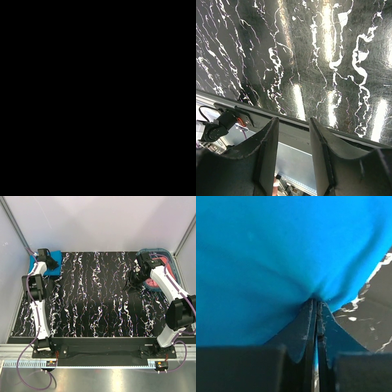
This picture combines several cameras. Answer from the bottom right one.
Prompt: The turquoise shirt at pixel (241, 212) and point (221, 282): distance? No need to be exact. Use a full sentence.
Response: The actual distance between the turquoise shirt at pixel (241, 212) and point (221, 282) is close to 35 mm.

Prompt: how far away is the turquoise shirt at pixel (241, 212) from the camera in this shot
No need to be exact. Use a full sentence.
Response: The range from the camera to the turquoise shirt at pixel (241, 212) is 119 mm.

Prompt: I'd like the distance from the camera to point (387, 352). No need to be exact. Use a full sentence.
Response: From where the picture was taken, point (387, 352) is about 214 mm away.

